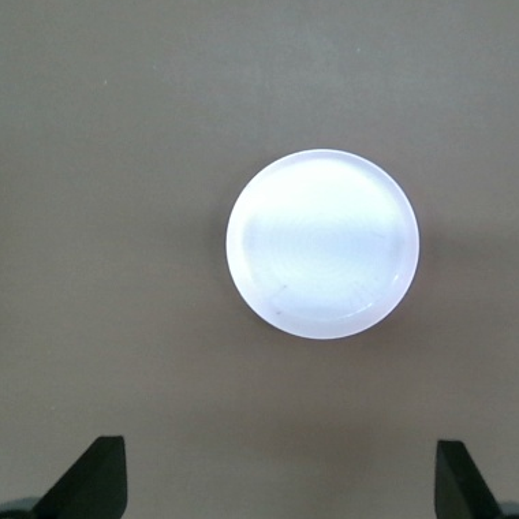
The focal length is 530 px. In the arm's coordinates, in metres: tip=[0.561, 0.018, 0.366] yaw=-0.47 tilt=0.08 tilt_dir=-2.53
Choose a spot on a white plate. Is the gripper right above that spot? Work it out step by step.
White plate: pixel (321, 234)
Going straight down, the gripper lands at: (319, 253)
Offset right in the image ≈ 0.003 m
Offset up in the image ≈ 0.019 m
Image right, in the arm's axes = (cos(yaw), sin(yaw)) = (cos(-0.47), sin(-0.47)) = (0.892, -0.453)
Image up, in the arm's axes = (-sin(yaw), cos(yaw)) = (0.453, 0.892)
Move = offset right × image right + offset up × image up = 0.003 × (0.892, -0.453) + 0.019 × (0.453, 0.892) = (0.011, 0.016) m
New position = tip + move = (0.561, 0.018) + (0.011, 0.016) = (0.572, 0.034) m
Distance to move = √(0.011² + 0.016²) = 0.019 m
Lined up (within 0.02 m)? 0.019 < 0.02, so yes
